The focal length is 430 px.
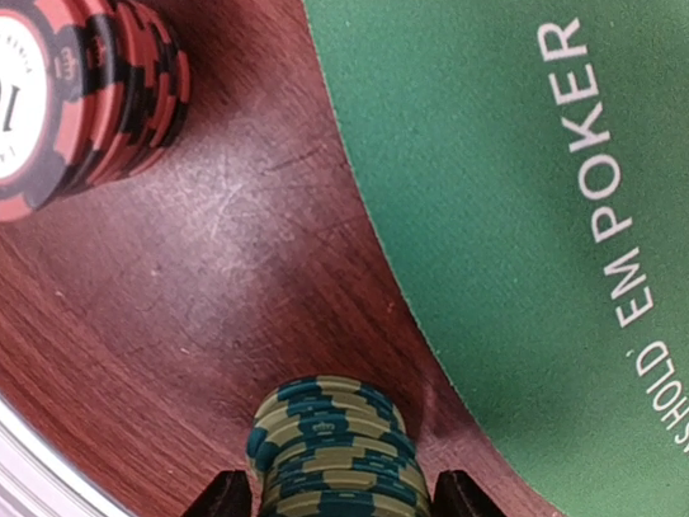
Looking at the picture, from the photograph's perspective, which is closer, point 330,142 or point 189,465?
point 330,142

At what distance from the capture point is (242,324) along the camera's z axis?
0.095 meters

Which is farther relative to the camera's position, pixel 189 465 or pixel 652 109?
pixel 189 465

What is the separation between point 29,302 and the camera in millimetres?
97

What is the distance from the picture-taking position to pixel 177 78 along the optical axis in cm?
7.2

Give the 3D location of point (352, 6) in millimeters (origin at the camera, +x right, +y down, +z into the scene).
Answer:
(2, -46, 70)

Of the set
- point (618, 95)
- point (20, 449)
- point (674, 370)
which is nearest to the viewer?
point (618, 95)

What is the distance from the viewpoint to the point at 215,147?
0.082 meters

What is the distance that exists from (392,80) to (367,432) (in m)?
0.071

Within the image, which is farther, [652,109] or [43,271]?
[43,271]

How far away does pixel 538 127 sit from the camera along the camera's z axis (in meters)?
0.076

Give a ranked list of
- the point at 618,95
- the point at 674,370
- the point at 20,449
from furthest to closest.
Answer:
1. the point at 20,449
2. the point at 674,370
3. the point at 618,95

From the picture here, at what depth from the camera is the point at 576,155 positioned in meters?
0.077

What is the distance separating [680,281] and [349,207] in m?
0.084

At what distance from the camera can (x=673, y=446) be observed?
10.2 cm

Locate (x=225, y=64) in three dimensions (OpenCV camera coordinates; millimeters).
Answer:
(-23, -38, 77)

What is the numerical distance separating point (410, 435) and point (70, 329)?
0.095m

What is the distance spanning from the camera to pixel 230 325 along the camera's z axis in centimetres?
9.6

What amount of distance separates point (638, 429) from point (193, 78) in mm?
147

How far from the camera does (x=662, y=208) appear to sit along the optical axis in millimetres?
79

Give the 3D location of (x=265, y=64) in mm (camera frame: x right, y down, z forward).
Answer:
(-15, -38, 77)

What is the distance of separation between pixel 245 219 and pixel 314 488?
0.056m
